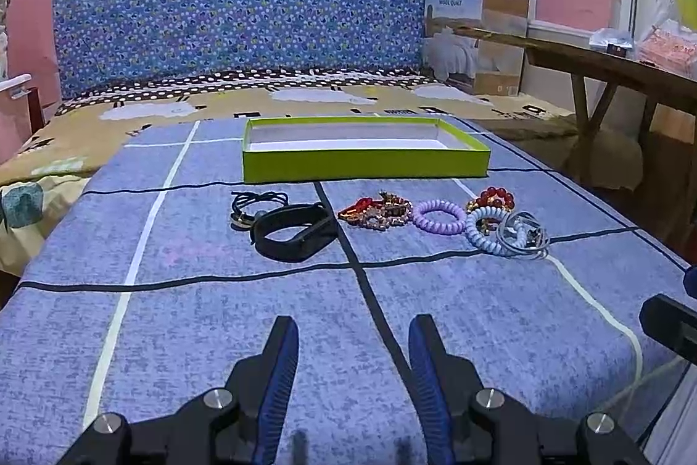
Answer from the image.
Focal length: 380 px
Q: If a gradient fades the image to black at its bottom edge, which of the black wristband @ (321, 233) or the cardboard package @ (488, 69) would be dimmed more?
A: the black wristband
Q: Viewing this photo on a small screen that starts at the top and scrolls down, which of the cardboard package or the black wristband comes into view first?
A: the cardboard package
Q: If you walked around to the far side and faced the camera, would the cardboard package be on your left or right relative to the black wristband?
A: left
Q: Would the cardboard package need a longer hook than the black wristband to pull it in to the camera?
A: yes
Q: Which direction, left or right, must x grow across the image so that the black wristband gets a smaller x than the cardboard package?
A: right
Q: With focus locked on the cardboard package, does the black wristband sit in front of the focus or behind the focus?
A: in front of the focus
